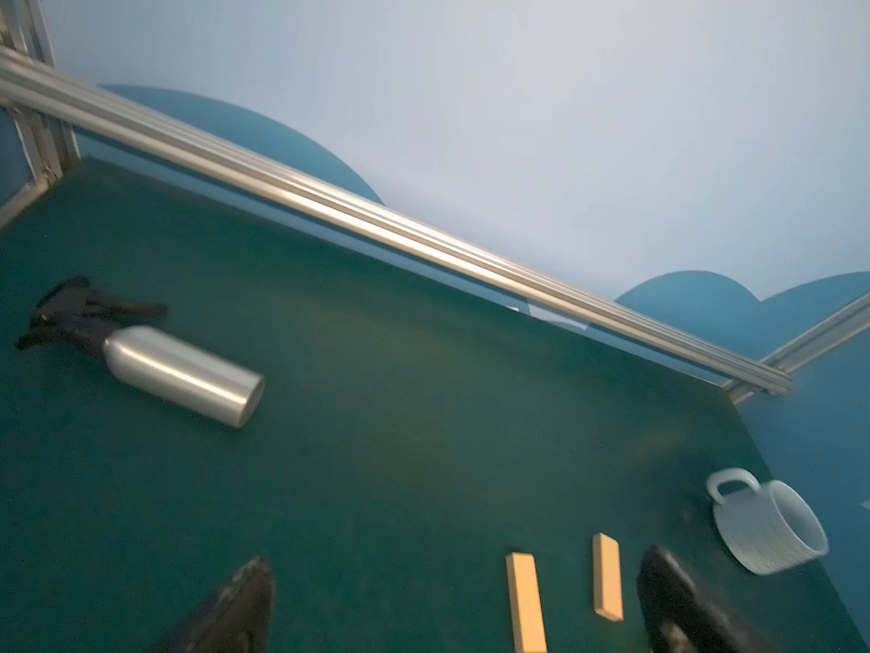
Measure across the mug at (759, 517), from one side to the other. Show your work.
Physical size ~ 12.8 cm
Edge pixels: (719, 532), (804, 501)
Apparent size = sqrt((804 - 719)**2 + (532 - 501)**2) = 90 px
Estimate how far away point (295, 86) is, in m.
0.431
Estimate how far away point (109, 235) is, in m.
0.389
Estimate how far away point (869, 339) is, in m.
0.673
